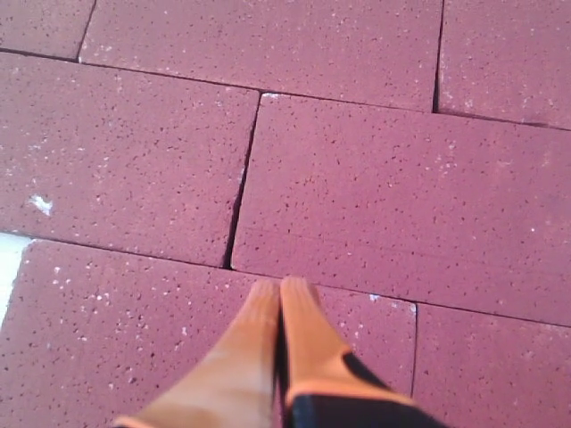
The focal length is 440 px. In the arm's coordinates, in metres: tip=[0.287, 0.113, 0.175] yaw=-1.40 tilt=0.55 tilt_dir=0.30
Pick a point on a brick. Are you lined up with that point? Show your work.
Brick: at (419, 207)
Going straight down, the gripper lands at: (296, 294)
Offset right in the picture ≈ 0.074 m
Offset up in the picture ≈ 0.054 m
Picture right, in the arm's axes = (cos(yaw), sin(yaw)) = (cos(-1.40), sin(-1.40)) = (0.170, -0.985)
Picture up, in the arm's axes = (-sin(yaw), cos(yaw)) = (0.985, 0.170)
Move = offset right · picture right + offset up · picture up = 0.074 · (0.170, -0.985) + 0.054 · (0.985, 0.170) = (0.066, -0.064) m
Goal = tip + move = (0.287, 0.113) + (0.066, -0.064) = (0.353, 0.049) m
Length of the move = √(0.066² + (-0.064)²) = 0.092 m
Lined up (within 0.02 m)? 0.092 ≥ 0.02, so no
